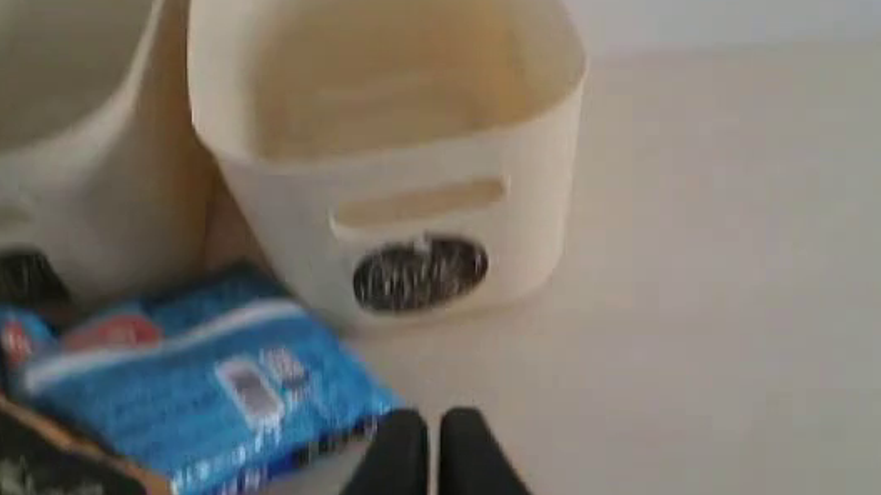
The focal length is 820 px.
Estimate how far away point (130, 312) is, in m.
0.404
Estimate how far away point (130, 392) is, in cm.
33.6
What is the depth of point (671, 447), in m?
0.387
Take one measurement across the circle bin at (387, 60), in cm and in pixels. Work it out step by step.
Real span ≈ 16.3 cm
Edges: (197, 131), (580, 88)
Apparent span = √((580 - 197)² + (131 - 88)²) = 385 px
